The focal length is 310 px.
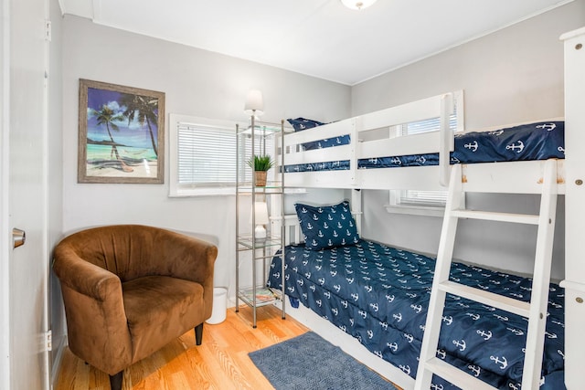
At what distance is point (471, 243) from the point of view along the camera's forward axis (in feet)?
8.78

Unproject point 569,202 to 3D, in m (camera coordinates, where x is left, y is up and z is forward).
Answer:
(-1.03, -0.03, 1.16)

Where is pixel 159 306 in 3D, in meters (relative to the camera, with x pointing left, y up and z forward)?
(0.80, -0.67, 1.91)

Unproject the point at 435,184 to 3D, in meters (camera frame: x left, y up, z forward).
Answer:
(-0.81, 0.06, 1.79)

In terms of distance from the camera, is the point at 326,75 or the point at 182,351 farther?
the point at 326,75

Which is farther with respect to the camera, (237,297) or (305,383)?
(237,297)

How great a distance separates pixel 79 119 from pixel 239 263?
69.6 inches

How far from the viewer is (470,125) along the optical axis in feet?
8.84

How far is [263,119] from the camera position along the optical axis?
3.21 metres

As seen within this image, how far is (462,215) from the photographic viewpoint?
1.51m

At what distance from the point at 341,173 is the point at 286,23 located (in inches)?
48.0

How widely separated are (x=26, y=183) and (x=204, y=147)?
1.78 meters

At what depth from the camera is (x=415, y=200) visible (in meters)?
3.20

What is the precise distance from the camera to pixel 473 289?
1.41 meters

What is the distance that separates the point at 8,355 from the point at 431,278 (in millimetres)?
2183

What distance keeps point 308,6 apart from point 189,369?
255 cm

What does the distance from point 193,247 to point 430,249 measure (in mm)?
2132

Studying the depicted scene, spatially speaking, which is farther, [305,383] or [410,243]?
[410,243]

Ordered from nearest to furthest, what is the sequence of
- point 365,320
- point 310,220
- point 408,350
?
point 408,350 < point 365,320 < point 310,220

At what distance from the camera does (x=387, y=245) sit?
11.0ft

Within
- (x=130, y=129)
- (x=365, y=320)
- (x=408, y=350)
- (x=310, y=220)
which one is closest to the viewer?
(x=408, y=350)

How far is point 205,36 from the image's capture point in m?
2.62

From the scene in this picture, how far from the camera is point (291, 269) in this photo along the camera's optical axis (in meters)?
2.81
